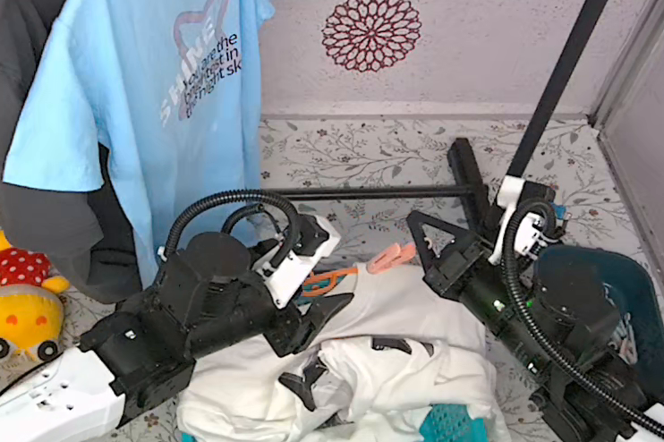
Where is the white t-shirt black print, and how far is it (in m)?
(402, 344), 0.797 m
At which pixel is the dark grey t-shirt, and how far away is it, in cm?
(80, 248), 73.3 cm
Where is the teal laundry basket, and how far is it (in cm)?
(449, 438), 85.3 cm
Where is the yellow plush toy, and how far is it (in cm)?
(20, 309), 90.3 cm
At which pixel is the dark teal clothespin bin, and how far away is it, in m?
(634, 294), 0.980 m
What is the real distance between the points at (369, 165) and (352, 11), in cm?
26.7
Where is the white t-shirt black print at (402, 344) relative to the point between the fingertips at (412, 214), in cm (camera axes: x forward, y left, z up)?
6.3, -0.3, -15.9
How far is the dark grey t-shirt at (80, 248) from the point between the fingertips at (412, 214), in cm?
36.7
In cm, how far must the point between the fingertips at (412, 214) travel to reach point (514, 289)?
19.7
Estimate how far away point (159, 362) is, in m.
0.55
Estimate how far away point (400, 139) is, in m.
1.21
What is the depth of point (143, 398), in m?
0.55
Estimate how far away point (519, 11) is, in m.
1.11
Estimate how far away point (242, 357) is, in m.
0.82
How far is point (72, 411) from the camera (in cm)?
50.4
